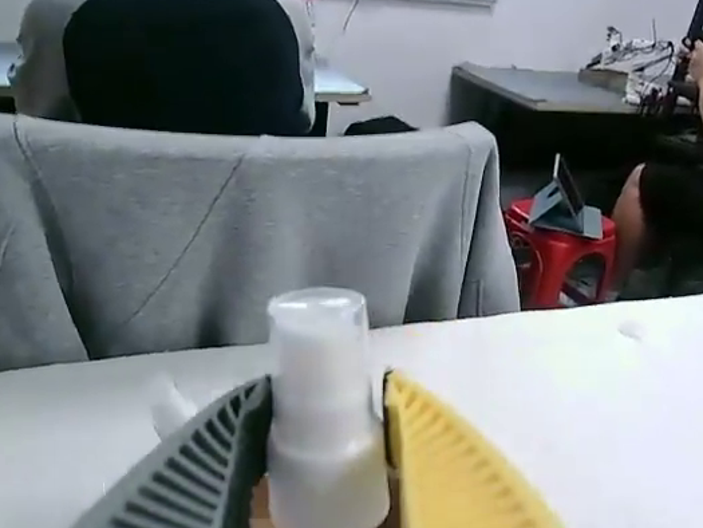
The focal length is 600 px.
estimated depth of point x=188, y=375 (centimeters): 53.0
farther one between point x=261, y=308 and point x=162, y=0: point x=162, y=0
point x=696, y=54 depth estimate (centimeters): 185.3
viewer distance to point x=548, y=402 (centimeters): 53.4
camera-to-point x=699, y=519 distance (centimeters): 43.0
